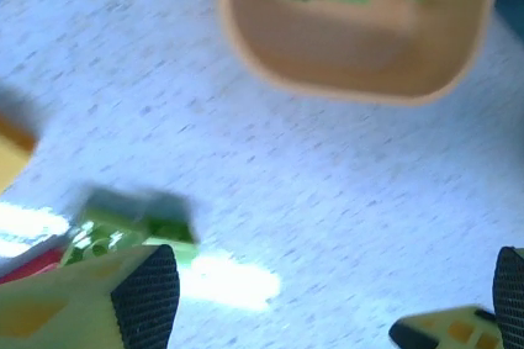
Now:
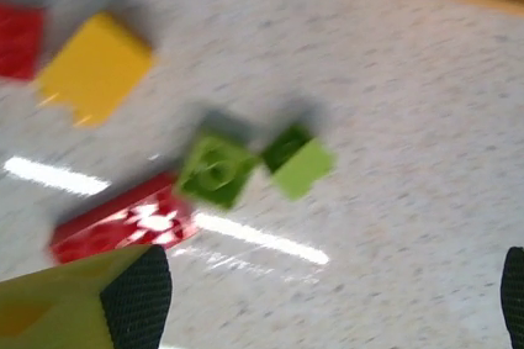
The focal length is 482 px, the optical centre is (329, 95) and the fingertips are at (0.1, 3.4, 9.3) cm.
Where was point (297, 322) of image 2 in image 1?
out of view
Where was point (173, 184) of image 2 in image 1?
[59, 260]
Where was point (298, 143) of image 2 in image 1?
[178, 217]
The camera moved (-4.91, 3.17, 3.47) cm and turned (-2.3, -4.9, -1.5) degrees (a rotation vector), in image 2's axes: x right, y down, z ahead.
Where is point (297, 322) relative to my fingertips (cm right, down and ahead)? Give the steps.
Same point in image 1: out of view, so can't triangulate
Depth by eye ≈ 30.4 cm
Right of the camera = (x - centre x) × depth / focal length = (297 - 329) × 30.4 / 482 = -2.0 cm
Down from the camera = (y - centre y) × depth / focal length = (322 - 95) × 30.4 / 482 = 14.3 cm
From the fingertips = (right, down, depth) - fingertips = (-2.0, 14.3, 30.4) - (0.1, 3.4, 9.3) = (-2.1, 10.9, 21.1) cm
Would the fingertips close on that exact spot? no
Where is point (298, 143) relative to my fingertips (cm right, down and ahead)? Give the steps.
Same point in image 1: (178, 217)
Lens distortion: small
With the camera's turn undone = (178, 217) rotated by (2.3, 4.9, 1.5) degrees = (221, 191)
Disparity in x = 221 - 298 = -77 px
Pixels from centre = 221 - 329 = -108 px
Depth = (focal length × move right - pixels from centre × move ahead) / disparity = (482 × (-4.91) - (-108) × 3.47) / (-77) = (-2366.62 - (-374.76)) / (-77) = -1991.86 / (-77) = 25.9 cm
Right of the camera = (x - centre x) × depth / focal length = (298 - 329) × 25.9 / 482 = -1.7 cm
Down from the camera = (y - centre y) × depth / focal length = (143 - 95) × 25.9 / 482 = 2.6 cm
From the fingertips = (right, down, depth) - fingertips = (-1.7, 2.6, 25.9) - (0.1, 3.4, 9.3) = (-1.8, -0.8, 16.6) cm
Would the fingertips close on that exact spot? no
